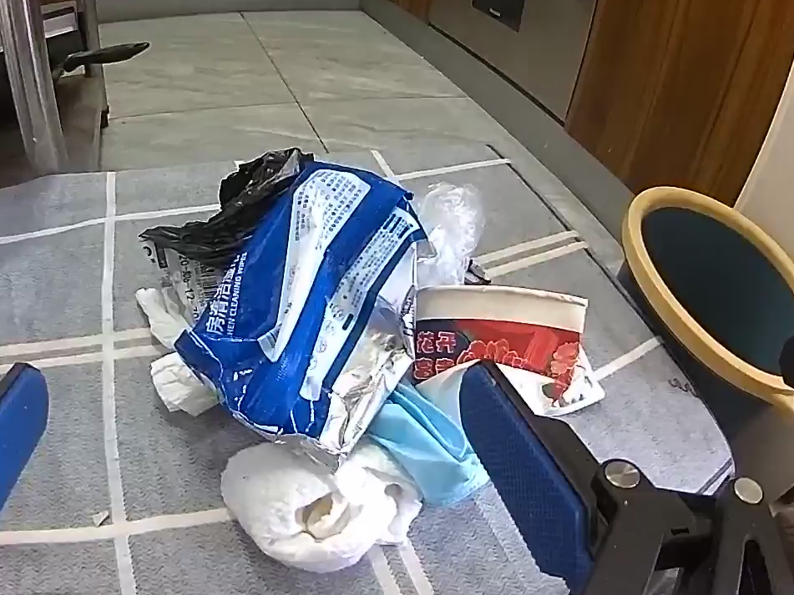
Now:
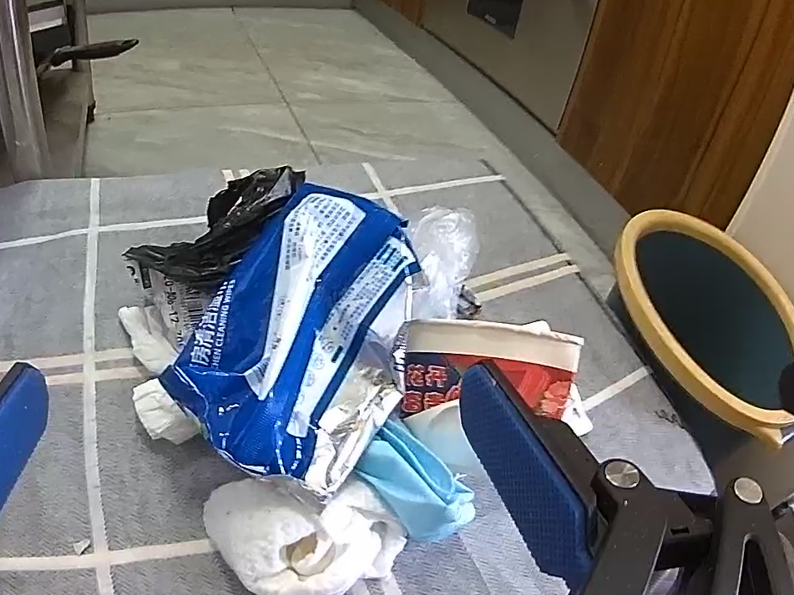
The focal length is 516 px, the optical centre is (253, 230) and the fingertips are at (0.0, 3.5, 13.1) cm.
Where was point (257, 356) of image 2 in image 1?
[269, 323]
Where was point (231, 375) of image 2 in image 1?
[245, 341]
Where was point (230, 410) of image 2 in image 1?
[245, 374]
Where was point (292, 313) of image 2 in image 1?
[302, 280]
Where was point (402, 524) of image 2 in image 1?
[417, 487]
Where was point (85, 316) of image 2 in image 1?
[104, 300]
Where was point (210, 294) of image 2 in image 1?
[224, 269]
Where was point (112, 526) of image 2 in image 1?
[131, 497]
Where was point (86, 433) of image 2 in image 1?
[105, 409]
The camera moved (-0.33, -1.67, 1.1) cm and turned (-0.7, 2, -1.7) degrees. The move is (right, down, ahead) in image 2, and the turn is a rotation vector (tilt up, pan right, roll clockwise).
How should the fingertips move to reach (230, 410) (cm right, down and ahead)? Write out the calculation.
In image 1: (245, 374)
Lens distortion: too large to triangulate
Depth by eye: about 20.6 cm
Right of the camera: about -1.0 cm
Down from the camera: about 7.5 cm
Offset = (right, down, depth) - fingertips = (-1.0, 7.5, 20.6) - (0.0, 3.5, 13.1) = (-1.0, 4.0, 7.5) cm
Would closing now pinch that exact spot? no
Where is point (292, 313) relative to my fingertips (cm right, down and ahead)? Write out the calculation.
In image 1: (302, 280)
Lens distortion: small
Corrected for the turn = (302, 280) rotated by (0.7, -2, 1.7) degrees = (282, 275)
Shift in y = 275 - 313 = -38 px
Pixels from centre = 275 - 230 = 45 px
Depth = (focal length * move down - pixels from centre * move ahead) / shift = (516 * (-1.67) - 45 * 1.1) / (-38) = (-861.72 - 49.5) / (-38) = -911.22 / (-38) = 24.0 cm
Right of the camera = (x - centre x) * depth / focal length = (292 - 253) * 24.0 / 516 = 1.8 cm
Down from the camera = (y - centre y) * depth / focal length = (313 - 230) * 24.0 / 516 = 3.9 cm
Offset = (right, down, depth) - fingertips = (1.8, 3.9, 24.0) - (0.0, 3.5, 13.1) = (1.8, 0.4, 10.9) cm
Would closing now pinch that exact spot? no
